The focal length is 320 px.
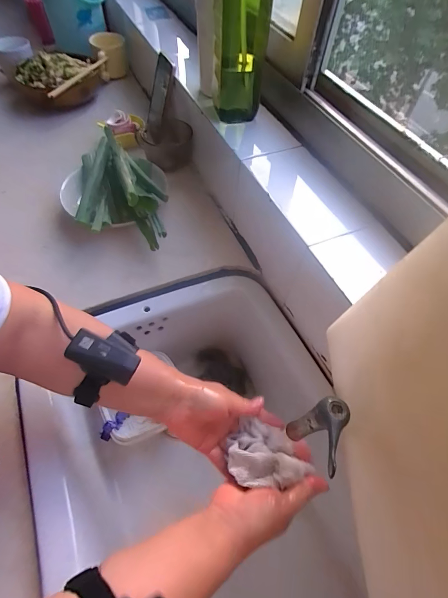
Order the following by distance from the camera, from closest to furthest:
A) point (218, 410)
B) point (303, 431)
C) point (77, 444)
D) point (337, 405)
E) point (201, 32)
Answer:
1. point (337, 405)
2. point (303, 431)
3. point (218, 410)
4. point (77, 444)
5. point (201, 32)

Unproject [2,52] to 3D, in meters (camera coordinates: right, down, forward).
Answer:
(-0.548, -0.609, 0.793)

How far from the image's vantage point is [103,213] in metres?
0.559

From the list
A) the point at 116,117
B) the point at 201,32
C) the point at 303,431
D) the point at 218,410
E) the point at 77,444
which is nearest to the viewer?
the point at 303,431

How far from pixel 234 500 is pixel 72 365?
21.7 cm

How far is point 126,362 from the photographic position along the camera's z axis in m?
0.319

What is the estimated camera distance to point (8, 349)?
317 millimetres

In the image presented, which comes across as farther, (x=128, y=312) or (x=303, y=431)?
(x=128, y=312)

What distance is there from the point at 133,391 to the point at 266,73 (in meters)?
0.578

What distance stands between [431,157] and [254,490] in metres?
0.476

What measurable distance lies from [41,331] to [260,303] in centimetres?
33.2

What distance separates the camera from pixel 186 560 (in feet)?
0.940

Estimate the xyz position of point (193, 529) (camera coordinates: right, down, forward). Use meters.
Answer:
(-0.030, 0.223, 0.310)

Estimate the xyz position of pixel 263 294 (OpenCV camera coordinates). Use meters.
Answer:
(0.068, -0.007, 0.551)

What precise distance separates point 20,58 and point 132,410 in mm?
938

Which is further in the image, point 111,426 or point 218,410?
point 111,426

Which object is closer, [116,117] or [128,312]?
[128,312]

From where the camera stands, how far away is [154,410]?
0.367 m

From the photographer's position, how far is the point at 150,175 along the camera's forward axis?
24.57 inches

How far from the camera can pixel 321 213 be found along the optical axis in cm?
66.7

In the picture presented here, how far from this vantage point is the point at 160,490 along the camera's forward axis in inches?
21.41

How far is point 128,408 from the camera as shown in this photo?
366mm

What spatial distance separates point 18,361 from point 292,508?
316mm
